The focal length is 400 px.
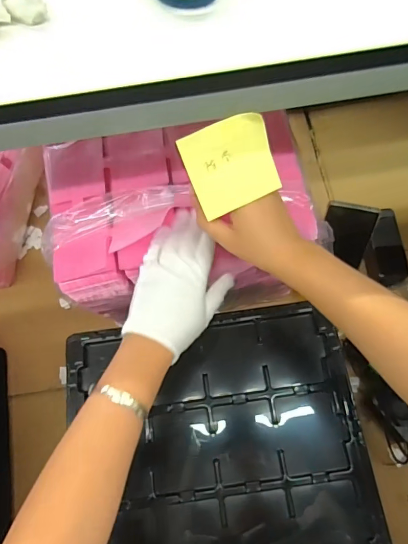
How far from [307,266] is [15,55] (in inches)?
12.01

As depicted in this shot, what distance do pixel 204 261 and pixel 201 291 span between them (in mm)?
37

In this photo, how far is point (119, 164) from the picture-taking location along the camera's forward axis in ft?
1.738

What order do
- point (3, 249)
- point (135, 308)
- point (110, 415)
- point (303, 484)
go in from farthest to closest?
1. point (3, 249)
2. point (303, 484)
3. point (135, 308)
4. point (110, 415)

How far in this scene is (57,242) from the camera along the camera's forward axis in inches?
19.54

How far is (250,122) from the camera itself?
34.0cm

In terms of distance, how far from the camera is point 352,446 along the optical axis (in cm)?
49.8

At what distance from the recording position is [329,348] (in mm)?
546

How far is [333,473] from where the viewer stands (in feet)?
1.617

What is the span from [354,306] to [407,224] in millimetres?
548

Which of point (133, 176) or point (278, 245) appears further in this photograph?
point (133, 176)

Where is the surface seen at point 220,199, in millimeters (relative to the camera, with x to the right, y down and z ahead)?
(15, -66, 367)

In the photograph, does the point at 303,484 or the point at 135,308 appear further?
the point at 303,484

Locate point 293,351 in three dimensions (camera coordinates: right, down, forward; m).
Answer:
(0.156, 0.139, 0.707)

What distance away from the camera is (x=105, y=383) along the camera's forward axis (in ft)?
1.270

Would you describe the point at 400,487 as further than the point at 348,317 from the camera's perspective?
Yes

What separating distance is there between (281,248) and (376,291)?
0.302 ft

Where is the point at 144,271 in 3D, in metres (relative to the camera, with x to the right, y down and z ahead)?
(-0.066, 0.000, 0.447)

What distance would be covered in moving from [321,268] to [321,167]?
1.717 feet

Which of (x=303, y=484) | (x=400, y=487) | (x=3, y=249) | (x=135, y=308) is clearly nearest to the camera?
(x=135, y=308)

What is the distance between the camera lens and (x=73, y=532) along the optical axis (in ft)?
1.018

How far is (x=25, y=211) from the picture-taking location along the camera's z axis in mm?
770

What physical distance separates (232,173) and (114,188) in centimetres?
21.3
